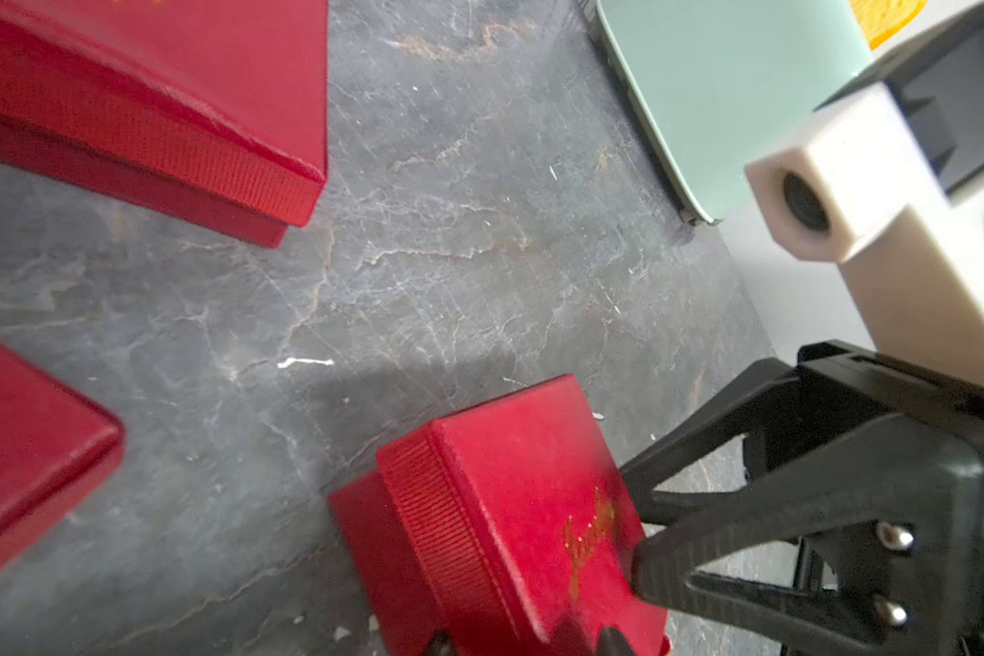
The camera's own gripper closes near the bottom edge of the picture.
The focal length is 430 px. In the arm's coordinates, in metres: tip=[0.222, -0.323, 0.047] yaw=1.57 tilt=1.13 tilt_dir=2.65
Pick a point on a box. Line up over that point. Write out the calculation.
Box: pixel (511, 507)
Where the gripper would land: (523, 634)
Error right in the image ≈ -0.011 m
Error up in the image ≈ 0.023 m
Image right, in the arm's axes = (cos(yaw), sin(yaw)) = (cos(1.57), sin(1.57)) = (0.001, 1.000)
Image up, in the arm's axes = (-sin(yaw), cos(yaw)) = (-1.000, 0.001)
Move = error right × image right + error up × image up = -0.011 × (0.001, 1.000) + 0.023 × (-1.000, 0.001) = (-0.023, -0.011) m
Goal = tip + move = (0.222, -0.323) + (-0.023, -0.011) = (0.199, -0.334) m
Length of the move = √((-0.023)² + (-0.011)²) = 0.025 m
Lined up before moving (within 0.02 m)? 0.025 ≥ 0.02, so no
